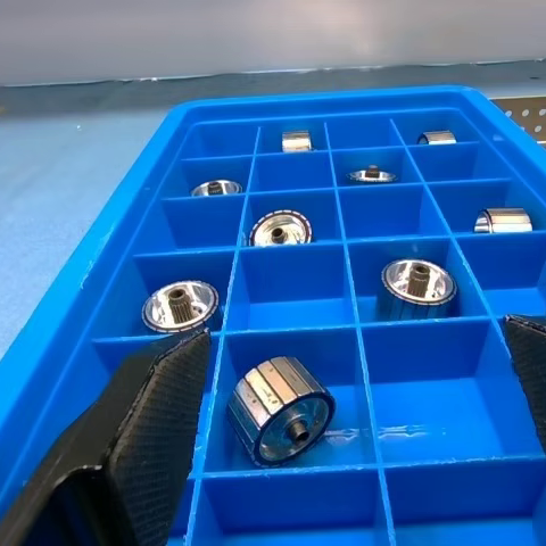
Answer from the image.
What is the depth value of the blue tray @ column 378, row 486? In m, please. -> 0.125 metres
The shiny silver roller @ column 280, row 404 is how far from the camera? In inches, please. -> 5.8 inches
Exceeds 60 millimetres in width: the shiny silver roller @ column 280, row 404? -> no
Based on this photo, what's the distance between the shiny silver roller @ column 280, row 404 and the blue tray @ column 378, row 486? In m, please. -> 0.040 metres
